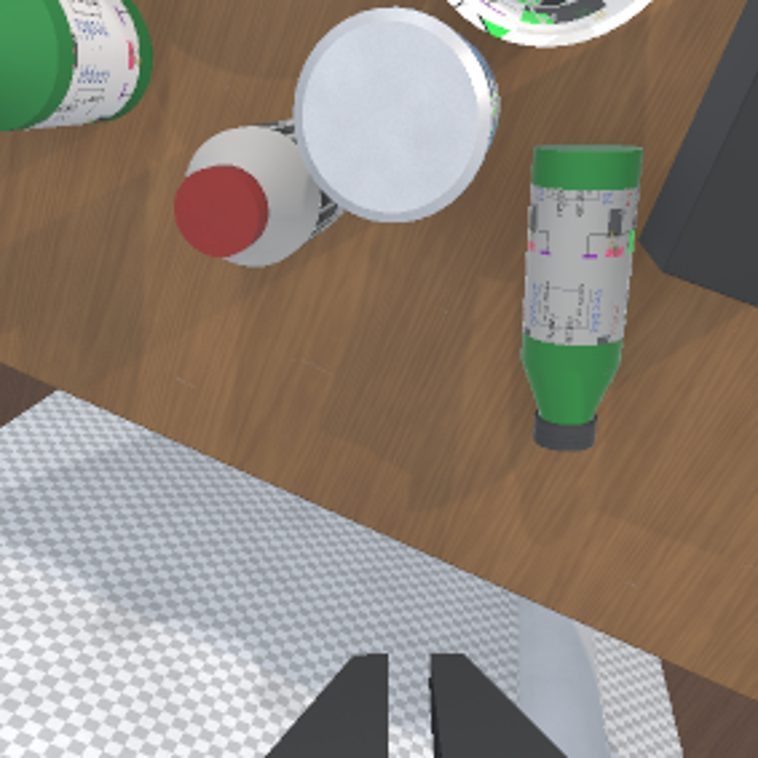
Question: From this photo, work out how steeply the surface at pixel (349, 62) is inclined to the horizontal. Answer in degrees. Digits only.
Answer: 0

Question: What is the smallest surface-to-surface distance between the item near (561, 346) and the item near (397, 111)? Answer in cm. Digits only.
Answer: 1.8

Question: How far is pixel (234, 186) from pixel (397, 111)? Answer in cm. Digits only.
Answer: 6.0

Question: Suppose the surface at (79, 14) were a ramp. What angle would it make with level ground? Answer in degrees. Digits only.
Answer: 90

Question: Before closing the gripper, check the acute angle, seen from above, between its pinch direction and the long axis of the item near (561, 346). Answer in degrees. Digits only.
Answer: 90

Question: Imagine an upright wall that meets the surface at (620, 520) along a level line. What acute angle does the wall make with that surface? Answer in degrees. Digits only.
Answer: 90

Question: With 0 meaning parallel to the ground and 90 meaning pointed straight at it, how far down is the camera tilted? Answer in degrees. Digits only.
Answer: 69

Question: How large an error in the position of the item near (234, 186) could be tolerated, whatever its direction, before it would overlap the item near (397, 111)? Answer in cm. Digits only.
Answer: 0.8

